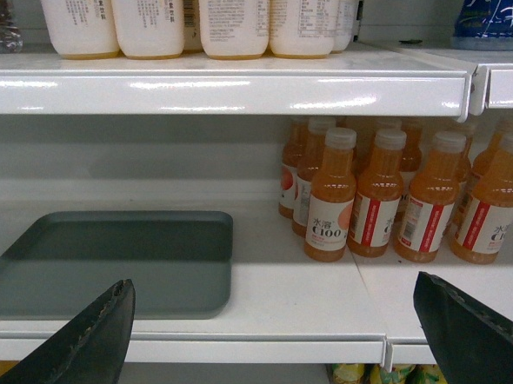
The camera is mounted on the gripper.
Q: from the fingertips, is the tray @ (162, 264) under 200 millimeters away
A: No.
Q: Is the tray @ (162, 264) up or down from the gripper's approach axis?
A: Down.
